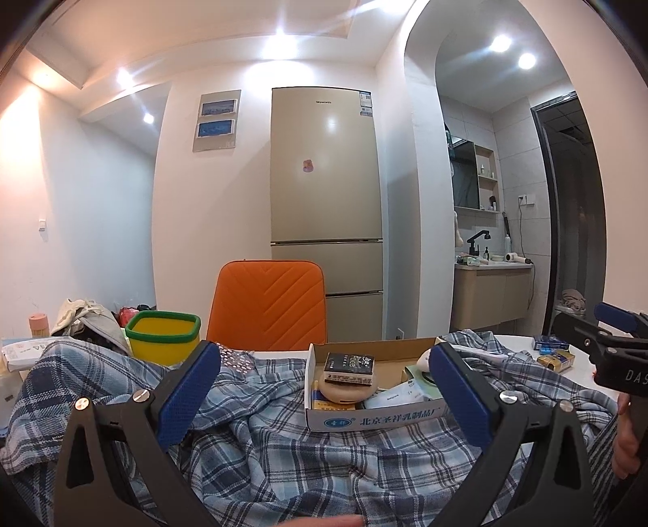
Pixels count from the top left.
(1) Is point (135,184) out past 5 ft from the camera? Answer in JSON.
Solution: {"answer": true}
(2) Pick the farther one: point (315,156) or point (210,194). Answer in JSON.
Solution: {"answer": "point (210,194)"}
(3) I want the depth gap: how far behind point (261,320) is point (363,264)? Report lengths in feet. Answer in JSON.
Solution: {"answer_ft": 1.5}
(4) What distance separates point (392,145) from the camera? Report lengths in feet. Answer in JSON.
Solution: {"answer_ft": 4.9}
(5) Tell me if point (251,223) is beyond 2 ft from the camera. Answer in JSON.
Solution: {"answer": true}
(6) In the actual world, point (261,320) is how far from point (392,145)? Report lengths in feet. Answer in JSON.
Solution: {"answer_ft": 4.6}
